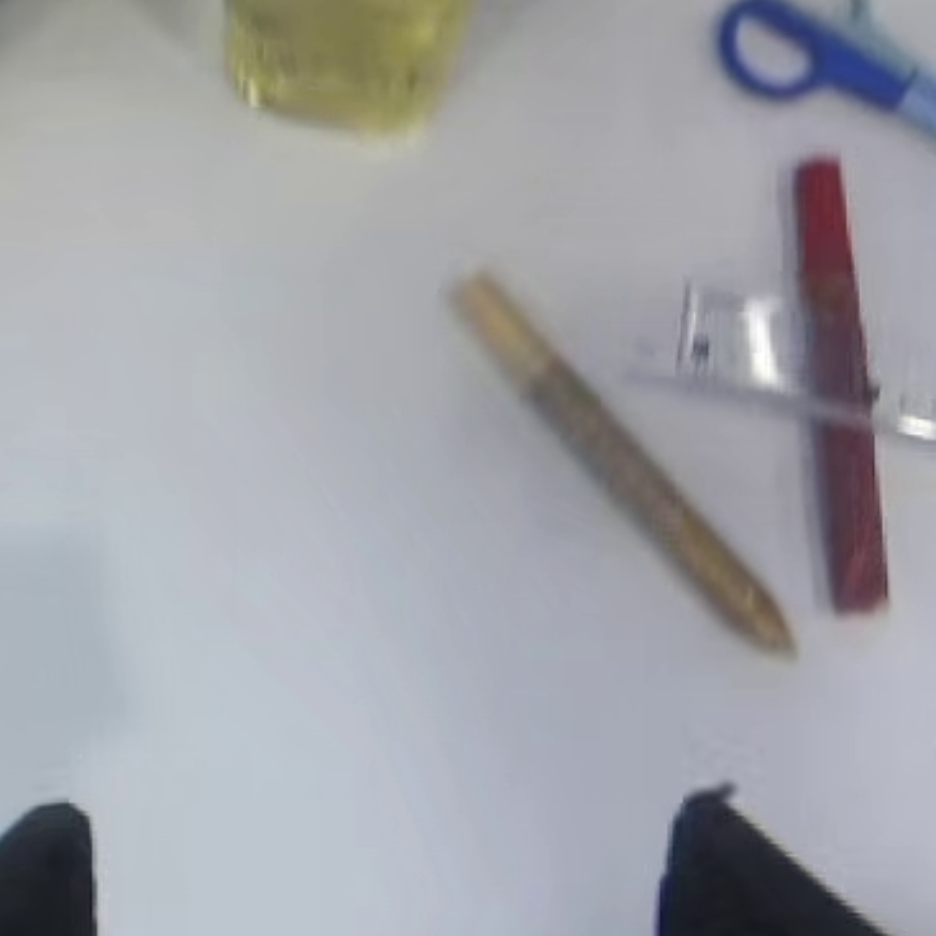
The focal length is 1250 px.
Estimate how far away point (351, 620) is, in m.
0.32
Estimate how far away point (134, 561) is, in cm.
31.3
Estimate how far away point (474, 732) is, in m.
0.32
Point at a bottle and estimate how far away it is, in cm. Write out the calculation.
Pixel: (336, 54)
Opposite edges: (228, 58), (453, 58)
Apparent span = 453 - 228 = 225 px
Real span ≈ 5.8 cm
Distance = focal length * real span / apparent span = 1250 * 5.8 / 225 = 32.2 cm
